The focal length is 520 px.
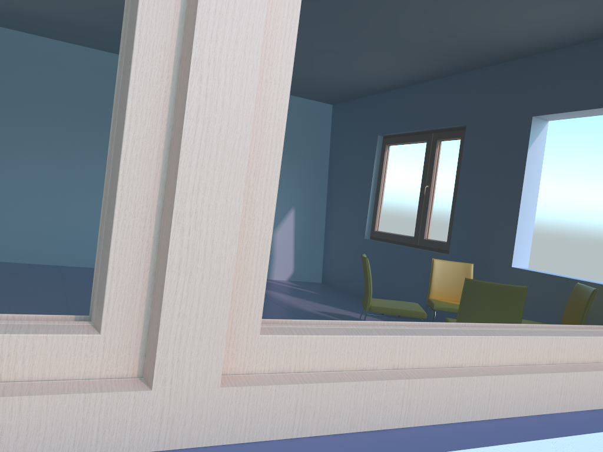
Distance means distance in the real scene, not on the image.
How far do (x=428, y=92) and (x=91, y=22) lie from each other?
3456 mm

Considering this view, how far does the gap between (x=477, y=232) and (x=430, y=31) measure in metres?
1.81

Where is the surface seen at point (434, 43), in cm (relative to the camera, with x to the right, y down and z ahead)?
(113, -154, 441)

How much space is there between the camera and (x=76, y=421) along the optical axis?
1.59 ft

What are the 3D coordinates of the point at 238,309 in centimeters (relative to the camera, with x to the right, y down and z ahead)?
(-7, 9, 57)

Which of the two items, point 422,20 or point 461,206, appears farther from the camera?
point 461,206

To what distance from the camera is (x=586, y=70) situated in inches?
155

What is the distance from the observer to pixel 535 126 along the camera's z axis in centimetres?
436

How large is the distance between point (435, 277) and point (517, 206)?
91 cm

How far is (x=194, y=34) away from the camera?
502 mm

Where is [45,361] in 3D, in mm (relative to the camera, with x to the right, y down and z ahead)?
(-241, 128, 491)

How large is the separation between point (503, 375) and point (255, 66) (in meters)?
0.54

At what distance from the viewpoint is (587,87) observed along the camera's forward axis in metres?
3.92

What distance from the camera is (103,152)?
5988 millimetres

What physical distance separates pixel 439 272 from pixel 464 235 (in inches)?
28.0

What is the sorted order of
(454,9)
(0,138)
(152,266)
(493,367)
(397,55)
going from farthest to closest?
(0,138)
(397,55)
(454,9)
(493,367)
(152,266)

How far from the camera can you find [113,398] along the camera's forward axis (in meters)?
0.50

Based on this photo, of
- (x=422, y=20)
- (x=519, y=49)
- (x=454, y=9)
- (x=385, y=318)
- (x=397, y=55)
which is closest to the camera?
(x=454, y=9)

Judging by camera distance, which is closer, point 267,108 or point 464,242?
point 267,108

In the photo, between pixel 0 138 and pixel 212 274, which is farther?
pixel 0 138

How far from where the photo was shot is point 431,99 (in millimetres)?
5505

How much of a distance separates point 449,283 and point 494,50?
200cm

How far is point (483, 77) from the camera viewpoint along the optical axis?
487 cm
